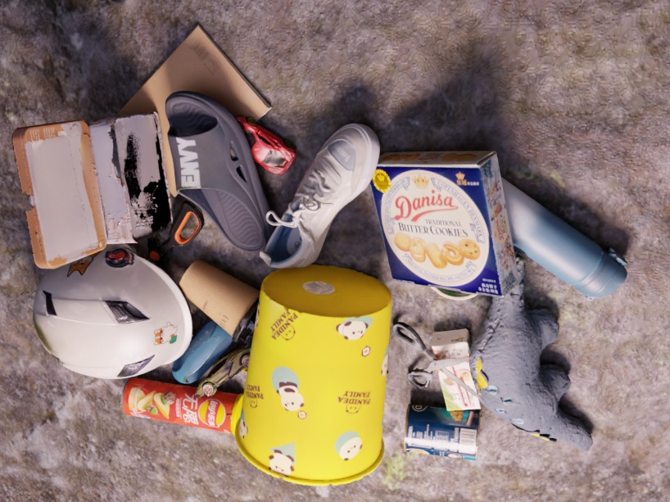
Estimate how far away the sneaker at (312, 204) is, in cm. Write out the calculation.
Opposite edges: (368, 126), (269, 266)
Real span across the view ≈ 23.4 cm
Apparent span = √((368 − 269)² + (266 − 126)²) = 171 px
Focal length ≈ 750 px
Distance from the camera = focal length × real span / apparent span = 750 × 23.4 / 171 = 102.6 cm
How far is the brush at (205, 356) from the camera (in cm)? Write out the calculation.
Opposite edges: (222, 328), (177, 381)
Real span across the view ≈ 11.5 cm
Apparent span = √((222 − 177)² + (381 − 328)²) = 70 px
Distance from the camera = focal length × real span / apparent span = 750 × 11.5 / 70 = 123.2 cm
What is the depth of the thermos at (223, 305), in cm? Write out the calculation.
Opposite edges: (181, 275), (250, 316)
Real span across the view ≈ 12.4 cm
Apparent span = √((250 − 181)² + (316 − 275)²) = 80 px
Distance from the camera = focal length × real span / apparent span = 750 × 12.4 / 80 = 116.2 cm
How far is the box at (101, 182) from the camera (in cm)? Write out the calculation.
Opposite edges: (21, 188), (163, 165)
Real span across the view ≈ 19.5 cm
Apparent span = √((163 − 21)² + (188 − 165)²) = 144 px
Distance from the camera = focal length × real span / apparent span = 750 × 19.5 / 144 = 101.6 cm
